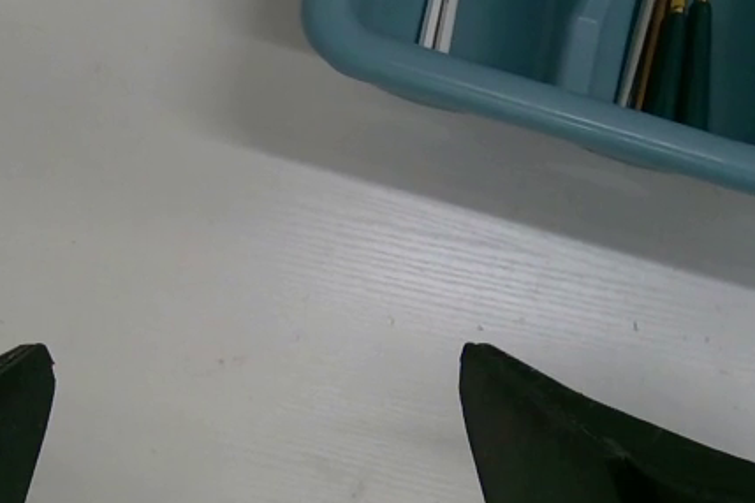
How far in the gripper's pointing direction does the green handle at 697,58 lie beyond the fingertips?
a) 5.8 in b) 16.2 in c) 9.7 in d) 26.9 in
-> c)
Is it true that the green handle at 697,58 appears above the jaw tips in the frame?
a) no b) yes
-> b)
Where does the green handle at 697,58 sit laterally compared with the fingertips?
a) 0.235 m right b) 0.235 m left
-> a)
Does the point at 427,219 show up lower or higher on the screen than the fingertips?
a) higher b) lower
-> a)
